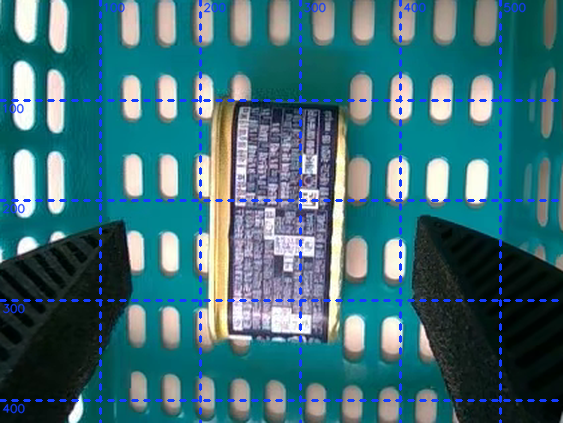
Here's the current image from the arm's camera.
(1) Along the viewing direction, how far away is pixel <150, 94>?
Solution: 25.6 cm, roughly.
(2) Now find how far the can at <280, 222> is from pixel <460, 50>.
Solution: They're about 11.9 cm apart.
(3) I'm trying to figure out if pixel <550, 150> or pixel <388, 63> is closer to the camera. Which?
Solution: Going with pixel <550, 150>.
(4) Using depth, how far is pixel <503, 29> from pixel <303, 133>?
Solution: Around 11.1 cm, point to point.
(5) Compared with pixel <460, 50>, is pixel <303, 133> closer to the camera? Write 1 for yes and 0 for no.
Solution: 1
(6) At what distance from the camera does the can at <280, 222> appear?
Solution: 19.8 cm or so.
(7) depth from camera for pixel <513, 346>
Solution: Roughly 8.5 cm from the viewpoint.
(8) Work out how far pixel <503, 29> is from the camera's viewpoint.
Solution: 23.2 cm, roughly.
